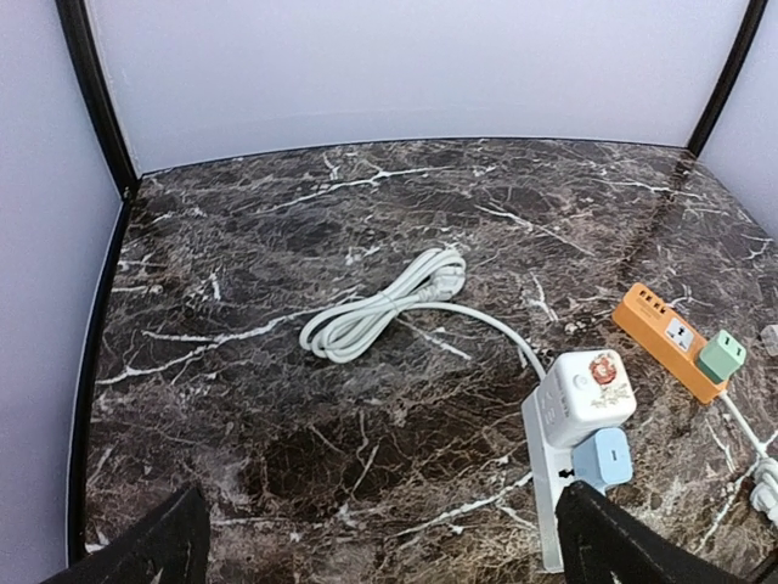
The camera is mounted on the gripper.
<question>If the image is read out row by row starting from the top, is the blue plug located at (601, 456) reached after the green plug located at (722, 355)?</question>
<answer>Yes.</answer>
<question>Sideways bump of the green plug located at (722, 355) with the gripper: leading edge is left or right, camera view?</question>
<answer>Right.</answer>
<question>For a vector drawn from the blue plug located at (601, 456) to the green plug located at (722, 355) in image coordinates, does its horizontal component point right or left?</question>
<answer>Right.</answer>
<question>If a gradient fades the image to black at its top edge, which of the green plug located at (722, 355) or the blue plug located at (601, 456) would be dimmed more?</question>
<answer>The green plug.</answer>
